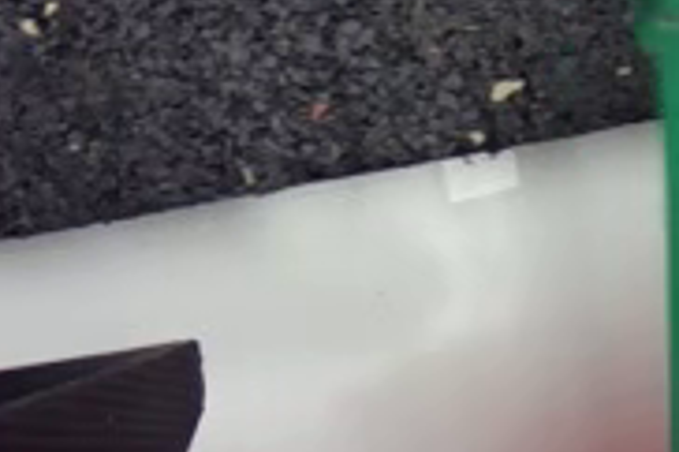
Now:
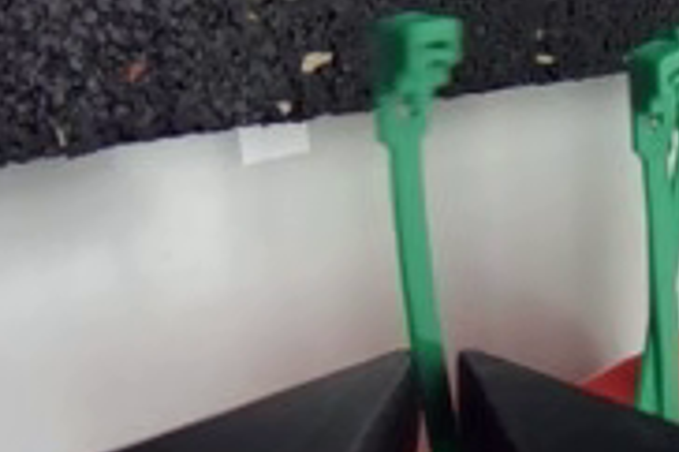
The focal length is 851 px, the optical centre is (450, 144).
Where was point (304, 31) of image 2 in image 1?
[490, 61]
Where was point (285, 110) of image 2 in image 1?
[478, 140]
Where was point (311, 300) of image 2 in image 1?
[532, 339]
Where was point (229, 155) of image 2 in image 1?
[433, 191]
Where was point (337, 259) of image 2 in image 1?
[558, 295]
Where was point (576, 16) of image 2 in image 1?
out of view
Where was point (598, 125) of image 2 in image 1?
out of view
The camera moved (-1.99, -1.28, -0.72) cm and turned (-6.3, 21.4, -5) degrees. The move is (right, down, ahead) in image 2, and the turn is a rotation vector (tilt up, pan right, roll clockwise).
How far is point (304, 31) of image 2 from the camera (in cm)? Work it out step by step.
In image 1: (490, 61)
Lens distortion: small
Corrected for the turn = (490, 61) rotated by (6.3, -21.4, 5) degrees = (172, -54)
Shift in x = 172 - 304 = -132 px
Pixels from centre = 172 - 450 = -278 px
Depth = (focal length × move right - pixels from centre × move ahead) / shift = (851 × (-1.99) - (-278) × (-0.72)) / (-132) = (-1693.49 - 200.16) / (-132) = -1893.65 / (-132) = 14.3 cm
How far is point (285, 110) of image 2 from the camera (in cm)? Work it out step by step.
In image 1: (478, 140)
Lens distortion: small
Corrected for the turn = (478, 140) rotated by (6.3, -21.4, 5) degrees = (152, 30)
Shift in x = 152 - 285 = -133 px
Pixels from centre = 152 - 450 = -298 px
Depth = (focal length × move right - pixels from centre × move ahead) / shift = (851 × (-1.99) - (-298) × (-0.72)) / (-133) = (-1693.49 - 214.56) / (-133) = -1908.05 / (-133) = 14.3 cm
